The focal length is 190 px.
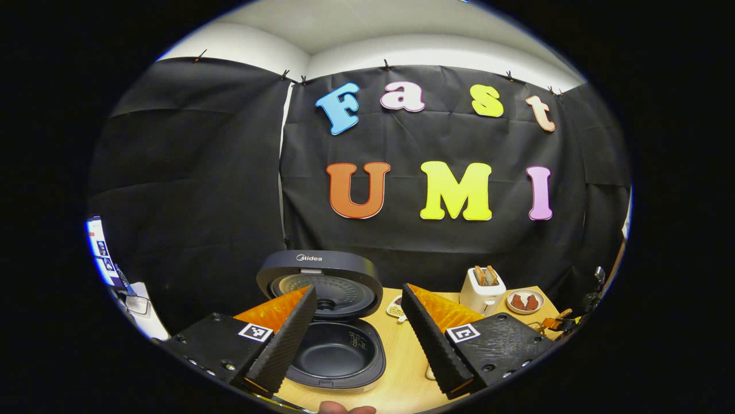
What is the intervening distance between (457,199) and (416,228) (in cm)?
23.9

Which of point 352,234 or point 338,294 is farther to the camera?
point 352,234

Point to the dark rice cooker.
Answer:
(336, 357)

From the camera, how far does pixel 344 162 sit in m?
0.880

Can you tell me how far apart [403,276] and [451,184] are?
529mm

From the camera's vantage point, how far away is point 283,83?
814 mm

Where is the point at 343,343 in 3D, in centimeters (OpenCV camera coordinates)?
(-5.4, 35.8, 31.2)

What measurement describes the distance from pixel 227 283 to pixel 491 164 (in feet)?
4.690

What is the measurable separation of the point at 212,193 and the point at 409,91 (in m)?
1.109

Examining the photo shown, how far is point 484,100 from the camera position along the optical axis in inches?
24.29

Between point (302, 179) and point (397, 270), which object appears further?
point (302, 179)

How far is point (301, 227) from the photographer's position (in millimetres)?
949

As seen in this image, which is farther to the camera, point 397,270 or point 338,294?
point 397,270

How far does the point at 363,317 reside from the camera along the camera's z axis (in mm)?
311

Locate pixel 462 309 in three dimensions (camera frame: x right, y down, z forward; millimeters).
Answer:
(62, 74, 89)

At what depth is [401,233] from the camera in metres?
0.810

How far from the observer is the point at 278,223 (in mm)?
924

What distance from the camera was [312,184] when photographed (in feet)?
3.000
